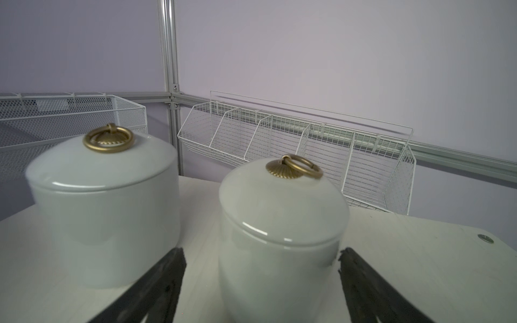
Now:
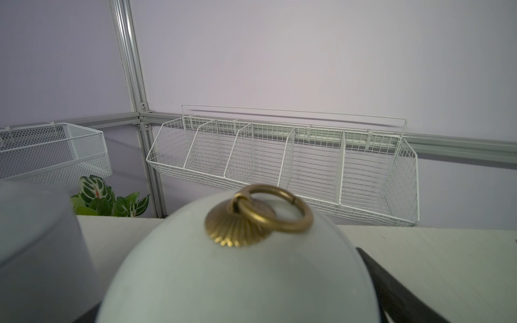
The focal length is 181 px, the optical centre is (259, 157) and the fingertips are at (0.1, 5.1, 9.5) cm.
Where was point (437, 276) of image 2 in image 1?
[404, 244]
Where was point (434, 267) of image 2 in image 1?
[404, 239]
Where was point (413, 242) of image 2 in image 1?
[393, 222]
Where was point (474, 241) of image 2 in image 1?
[440, 228]
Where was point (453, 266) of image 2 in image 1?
[418, 241]
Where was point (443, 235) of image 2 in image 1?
[418, 222]
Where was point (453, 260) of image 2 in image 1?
[419, 237]
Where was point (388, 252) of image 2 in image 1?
[372, 226]
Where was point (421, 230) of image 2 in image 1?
[402, 216]
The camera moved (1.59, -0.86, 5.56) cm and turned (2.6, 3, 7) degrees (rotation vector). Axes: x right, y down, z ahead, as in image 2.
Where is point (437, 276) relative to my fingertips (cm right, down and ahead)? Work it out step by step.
Same point in image 1: (404, 244)
Lens distortion: small
With the camera's turn undone = (404, 244) rotated by (-2.6, -3, -7) degrees = (401, 233)
Shift in y = 233 − 276 = -43 px
Pixels from centre = 233 − 157 = 76 px
Depth = (focal length × move down − pixels from centre × move ahead) / shift = (181 × (-0.86) − 76 × 5.56) / (-43) = (-155.66 − 422.56) / (-43) = -578.22 / (-43) = 13.4 cm
Right of the camera ≈ 13.2 cm
Down from the camera ≈ 8.2 cm
Offset = (right, down, depth) − fingertips = (13.2, 8.2, 13.4) − (0.1, 5.1, 9.5) = (13.1, 3.1, 3.9) cm
Between the fingers? no
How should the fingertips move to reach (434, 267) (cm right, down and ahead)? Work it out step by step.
Same point in image 1: (404, 239)
Lens distortion: small
With the camera's turn undone = (404, 239) rotated by (-2.6, -3, -7) degrees = (401, 228)
Shift in y = 228 − 267 = -39 px
Pixels from centre = 228 − 157 = 71 px
Depth = (focal length × move down − pixels from centre × move ahead) / shift = (181 × (-0.86) − 71 × 5.56) / (-39) = (-155.66 − 394.76) / (-39) = -550.42 / (-39) = 14.1 cm
Right of the camera ≈ 13.6 cm
Down from the camera ≈ 8.0 cm
Offset = (right, down, depth) − fingertips = (13.6, 8.0, 14.1) − (0.1, 5.1, 9.5) = (13.5, 2.9, 4.6) cm
Between the fingers? no
